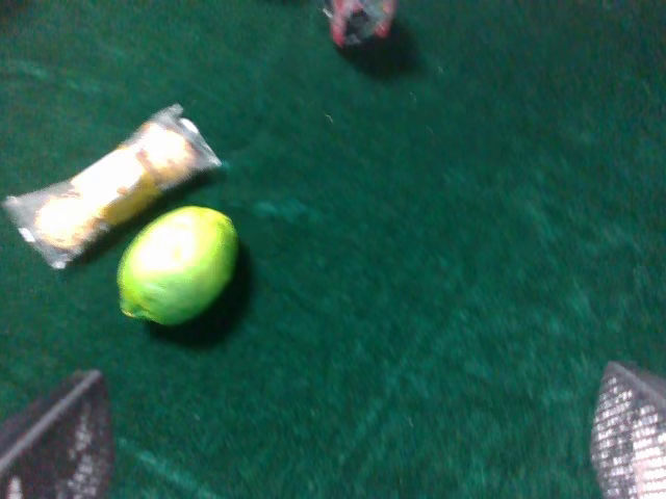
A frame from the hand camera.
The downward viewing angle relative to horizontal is 75°.
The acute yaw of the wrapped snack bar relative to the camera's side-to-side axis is 37°.
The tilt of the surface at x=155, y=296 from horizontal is 37°.
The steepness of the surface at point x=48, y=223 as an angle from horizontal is 20°.
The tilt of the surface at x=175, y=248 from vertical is 80°.
